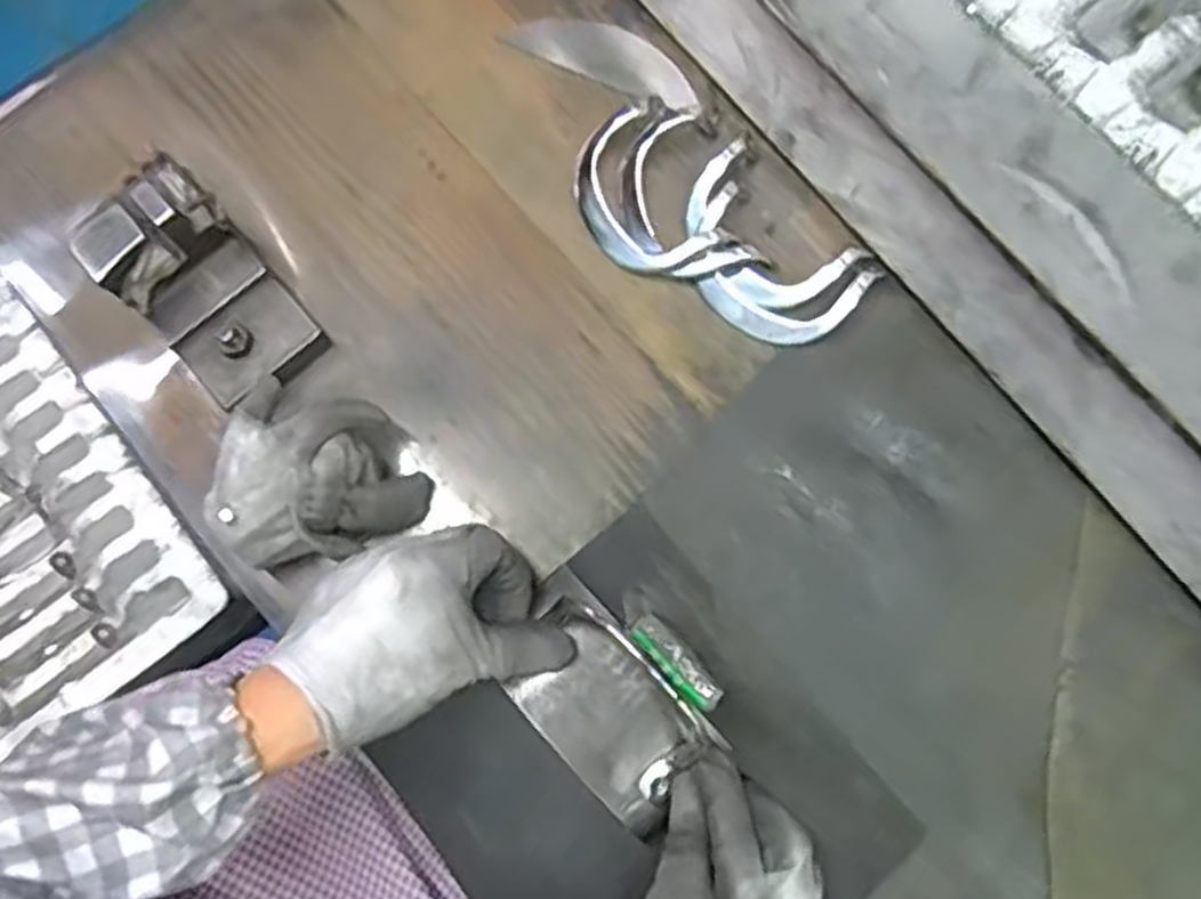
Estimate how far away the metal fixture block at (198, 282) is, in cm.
44.2
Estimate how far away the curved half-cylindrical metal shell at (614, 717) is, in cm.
40.7
